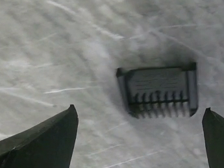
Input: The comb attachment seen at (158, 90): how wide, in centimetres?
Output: 4.9
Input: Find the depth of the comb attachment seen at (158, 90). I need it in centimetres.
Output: 16.3
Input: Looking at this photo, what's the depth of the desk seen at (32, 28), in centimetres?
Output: 15.0
